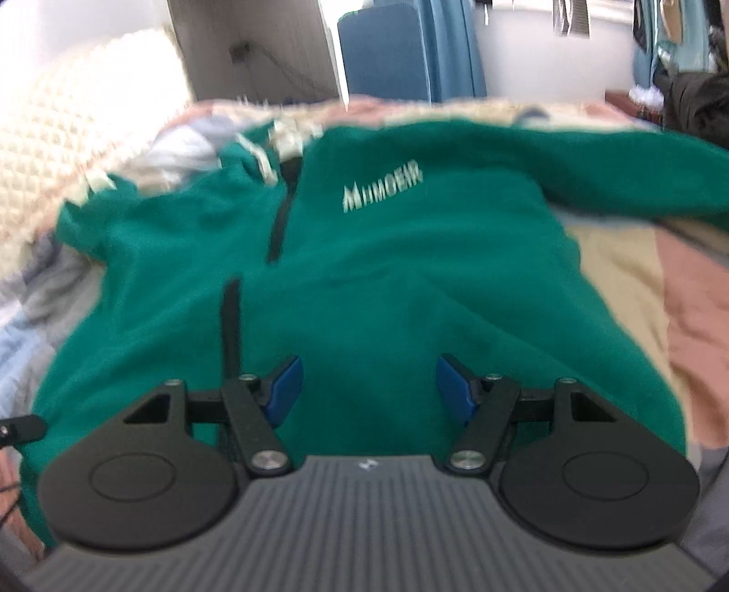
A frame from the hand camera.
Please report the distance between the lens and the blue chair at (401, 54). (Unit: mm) 1182
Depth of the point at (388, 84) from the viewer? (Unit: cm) 128.3
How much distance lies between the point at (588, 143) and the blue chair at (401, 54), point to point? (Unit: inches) 48.5
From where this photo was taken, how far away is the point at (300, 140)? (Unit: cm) 51.4
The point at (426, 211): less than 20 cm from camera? Nope.
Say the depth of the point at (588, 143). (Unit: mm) 272
